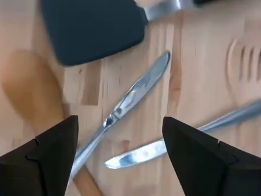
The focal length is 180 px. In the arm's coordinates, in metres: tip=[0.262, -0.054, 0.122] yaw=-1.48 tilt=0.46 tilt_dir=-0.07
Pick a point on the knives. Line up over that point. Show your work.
Knives: pixel (133, 97)
Spot straight below the gripper: (106, 121)
Gap right in the image ≈ 0.037 m
Gap up in the image ≈ 0.031 m
Image right, in the arm's axes = (cos(yaw), sin(yaw)) = (cos(-1.48), sin(-1.48)) = (0.091, -0.996)
Image up, in the arm's axes = (-sin(yaw), cos(yaw)) = (0.996, 0.091)
Move = gap right × image right + gap up × image up = 0.037 × (0.091, -0.996) + 0.031 × (0.996, 0.091) = (0.034, -0.034) m
Goal = tip + move = (0.262, -0.054) + (0.034, -0.034) = (0.296, -0.088) m
Length of the move = √(0.034² + (-0.034)²) = 0.048 m
Lined up before moving (within 0.02 m)? 0.048 ≥ 0.02, so no
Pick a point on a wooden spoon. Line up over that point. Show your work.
Wooden spoon: pixel (31, 89)
Spot straight below the gripper: (106, 121)
Gap right in the image ≈ -0.097 m
Gap up in the image ≈ 0.041 m
Image right, in the arm's axes = (cos(yaw), sin(yaw)) = (cos(-1.48), sin(-1.48)) = (0.091, -0.996)
Image up, in the arm's axes = (-sin(yaw), cos(yaw)) = (0.996, 0.091)
Move = gap right × image right + gap up × image up = -0.097 × (0.091, -0.996) + 0.041 × (0.996, 0.091) = (0.032, 0.100) m
Goal = tip + move = (0.262, -0.054) + (0.032, 0.100) = (0.294, 0.046) m
Length of the move = √(0.032² + 0.100²) = 0.105 m
Lined up before moving (within 0.02 m)? 0.105 ≥ 0.02, so no
